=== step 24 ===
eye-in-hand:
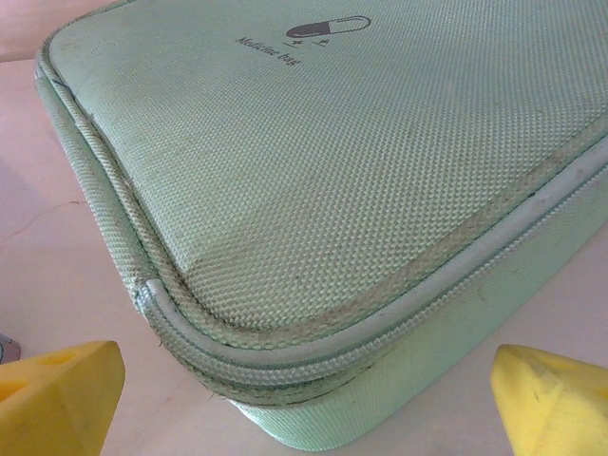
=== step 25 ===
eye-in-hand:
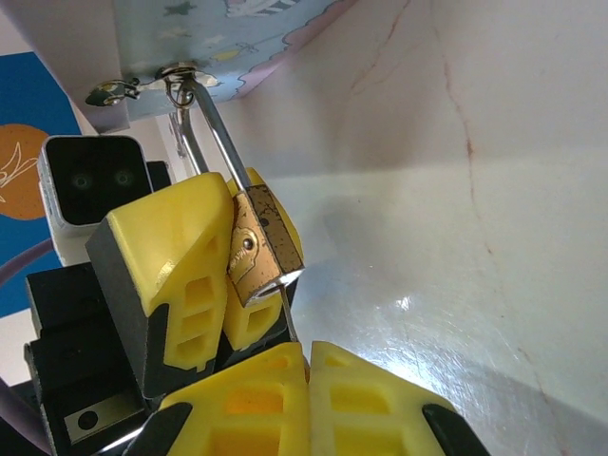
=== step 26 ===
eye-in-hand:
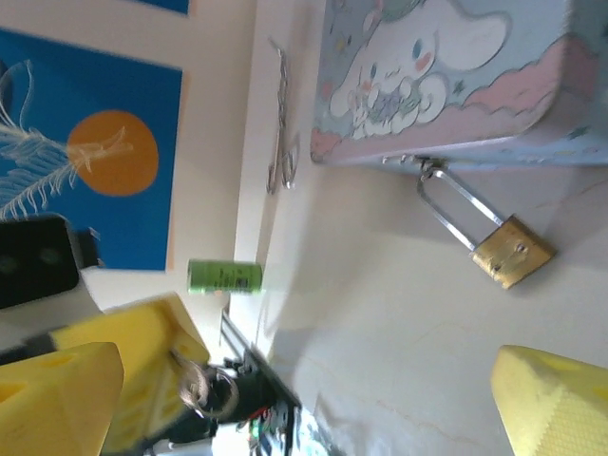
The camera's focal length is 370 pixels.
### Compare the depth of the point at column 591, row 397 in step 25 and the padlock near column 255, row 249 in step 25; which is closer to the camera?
The point at column 591, row 397 in step 25 is in front.

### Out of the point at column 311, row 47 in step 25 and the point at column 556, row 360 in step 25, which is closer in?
The point at column 556, row 360 in step 25 is closest.

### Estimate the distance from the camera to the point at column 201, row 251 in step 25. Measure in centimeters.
The depth is 10.0cm.

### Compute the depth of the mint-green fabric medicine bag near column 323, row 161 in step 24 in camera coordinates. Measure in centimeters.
About 10.8cm.

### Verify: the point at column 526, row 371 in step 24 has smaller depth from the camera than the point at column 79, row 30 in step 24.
yes

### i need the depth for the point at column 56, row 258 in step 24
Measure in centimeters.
About 22.7cm.

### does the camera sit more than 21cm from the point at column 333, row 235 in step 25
no

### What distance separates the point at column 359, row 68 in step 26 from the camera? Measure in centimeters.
20.9cm, roughly.

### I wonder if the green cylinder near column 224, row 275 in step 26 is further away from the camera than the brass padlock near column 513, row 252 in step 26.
yes

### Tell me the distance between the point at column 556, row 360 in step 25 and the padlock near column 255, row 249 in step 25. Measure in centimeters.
7.2cm or so.

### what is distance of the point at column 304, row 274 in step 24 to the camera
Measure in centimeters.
Depth: 8.6cm.

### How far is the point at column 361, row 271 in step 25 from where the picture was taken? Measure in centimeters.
Close to 14.4cm.

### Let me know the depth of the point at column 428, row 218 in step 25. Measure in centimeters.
It's roughly 9.8cm from the lens.

